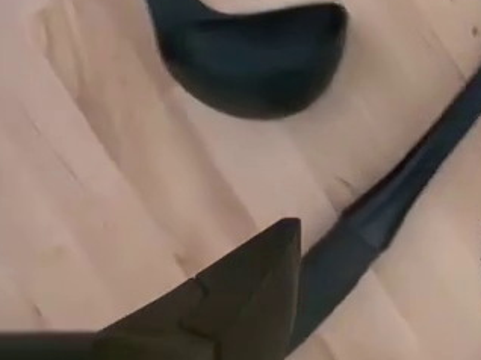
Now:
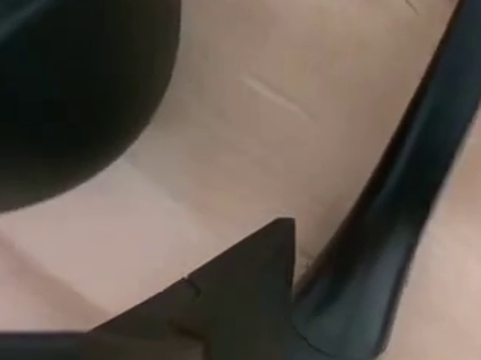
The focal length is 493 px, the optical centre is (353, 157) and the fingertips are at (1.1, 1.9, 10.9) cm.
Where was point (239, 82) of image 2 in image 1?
[353, 99]
